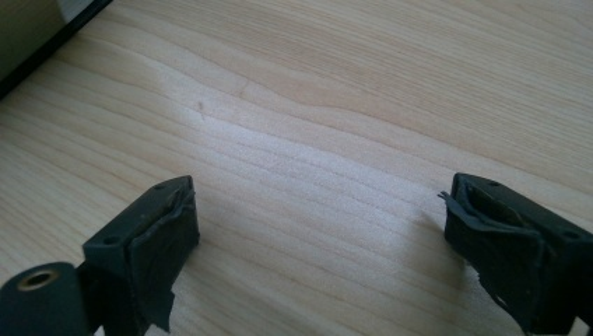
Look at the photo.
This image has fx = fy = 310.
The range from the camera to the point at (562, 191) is 0.108 meters.
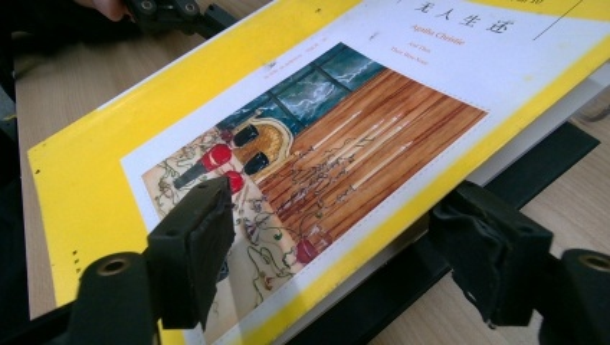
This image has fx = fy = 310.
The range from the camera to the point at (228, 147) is 0.139 meters.
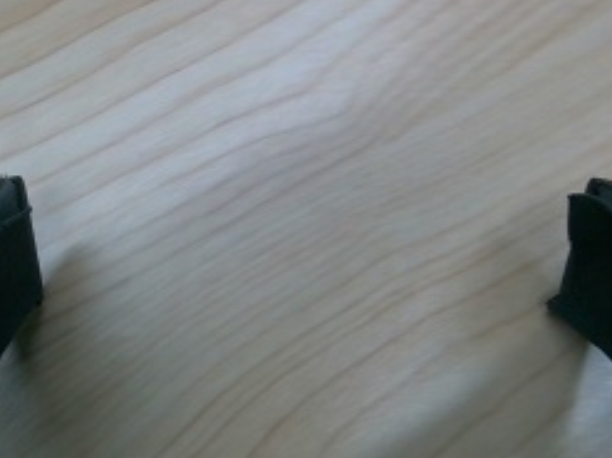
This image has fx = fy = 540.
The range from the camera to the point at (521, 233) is 0.104 meters.
